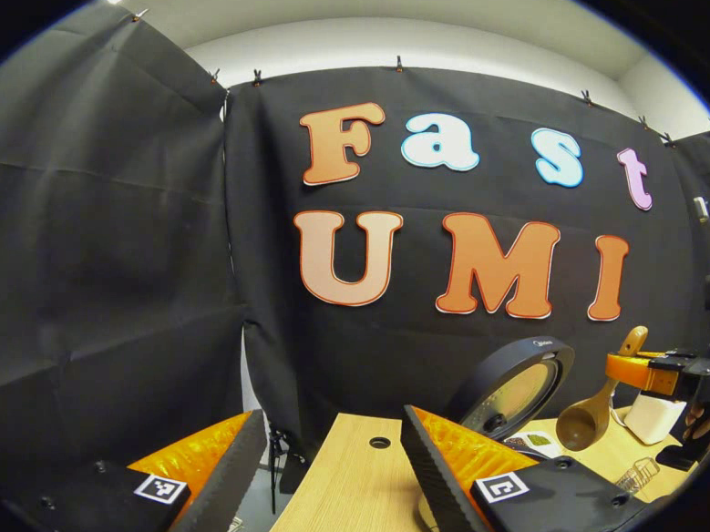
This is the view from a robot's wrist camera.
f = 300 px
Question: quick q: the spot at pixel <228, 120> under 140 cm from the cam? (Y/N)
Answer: Y

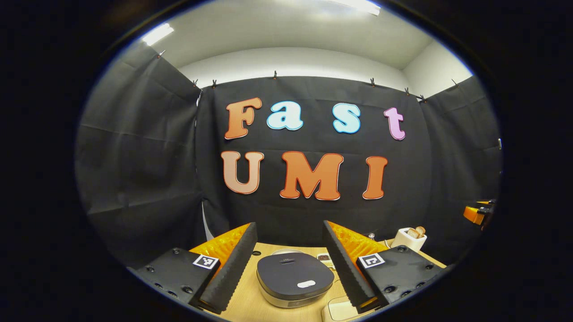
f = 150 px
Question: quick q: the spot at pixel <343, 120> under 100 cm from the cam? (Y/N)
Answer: Y

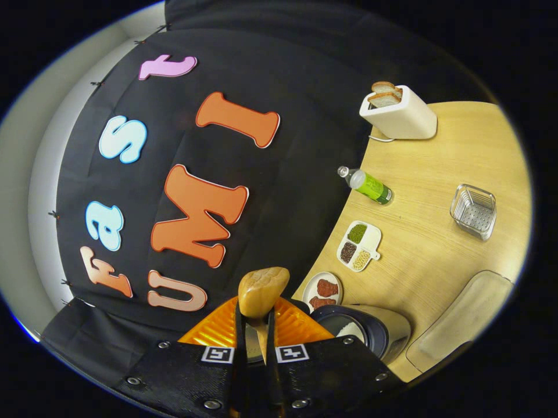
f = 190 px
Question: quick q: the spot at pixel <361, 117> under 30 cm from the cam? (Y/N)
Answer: N

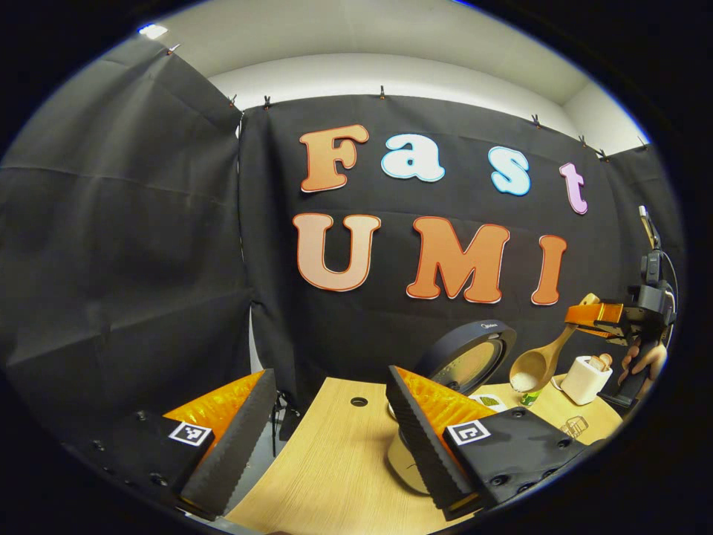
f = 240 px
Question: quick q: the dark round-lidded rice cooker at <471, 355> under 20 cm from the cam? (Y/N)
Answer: N

